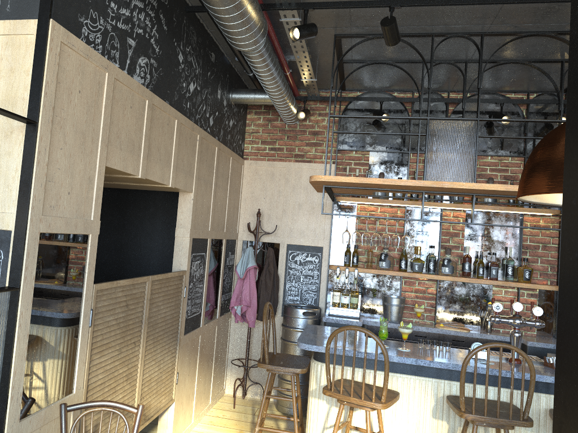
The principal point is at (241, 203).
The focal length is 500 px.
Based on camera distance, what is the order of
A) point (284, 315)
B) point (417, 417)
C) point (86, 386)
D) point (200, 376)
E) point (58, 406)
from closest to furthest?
1. point (58, 406)
2. point (86, 386)
3. point (417, 417)
4. point (200, 376)
5. point (284, 315)

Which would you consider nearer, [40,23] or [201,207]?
[40,23]

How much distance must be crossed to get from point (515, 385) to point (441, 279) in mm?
1553

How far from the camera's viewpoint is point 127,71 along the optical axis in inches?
108

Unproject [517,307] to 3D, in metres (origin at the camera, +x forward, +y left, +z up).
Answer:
(3.46, -1.92, -0.72)

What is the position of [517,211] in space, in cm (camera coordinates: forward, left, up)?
(472, -262, -8)

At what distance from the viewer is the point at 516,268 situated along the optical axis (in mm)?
4680

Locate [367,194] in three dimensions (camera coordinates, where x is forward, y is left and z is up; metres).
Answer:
(4.23, -1.07, 0.08)

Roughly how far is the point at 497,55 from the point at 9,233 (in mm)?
3865

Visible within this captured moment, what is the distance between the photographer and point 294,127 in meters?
5.38

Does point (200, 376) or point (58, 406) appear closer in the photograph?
point (58, 406)

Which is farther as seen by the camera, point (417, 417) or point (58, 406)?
point (417, 417)

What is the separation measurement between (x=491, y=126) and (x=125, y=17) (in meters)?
3.83

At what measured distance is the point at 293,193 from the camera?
17.5 feet

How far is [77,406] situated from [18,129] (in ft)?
4.00

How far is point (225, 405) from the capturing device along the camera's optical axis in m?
4.94

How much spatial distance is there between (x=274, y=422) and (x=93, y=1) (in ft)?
12.7

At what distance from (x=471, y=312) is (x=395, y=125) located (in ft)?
6.57

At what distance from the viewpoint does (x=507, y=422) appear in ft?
9.49

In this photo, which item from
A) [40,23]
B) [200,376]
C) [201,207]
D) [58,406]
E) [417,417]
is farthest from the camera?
[200,376]

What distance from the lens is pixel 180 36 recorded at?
347 centimetres

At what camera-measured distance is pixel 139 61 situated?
2.88 m

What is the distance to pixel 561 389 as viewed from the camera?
0.34 metres
